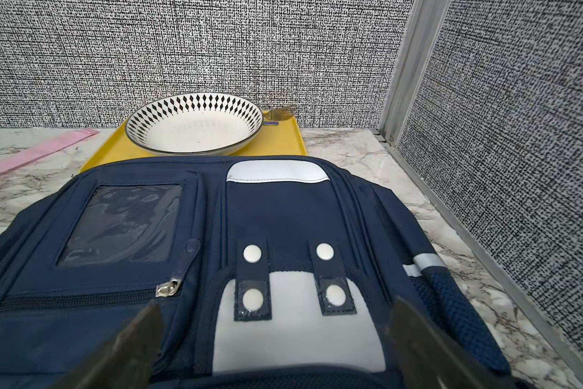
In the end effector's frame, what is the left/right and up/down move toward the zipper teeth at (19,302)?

0.170 metres to the left; 0.048 metres down

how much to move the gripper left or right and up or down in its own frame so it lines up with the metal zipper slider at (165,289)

0.078 metres to the left; 0.047 metres down

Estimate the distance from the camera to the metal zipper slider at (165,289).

0.165 metres

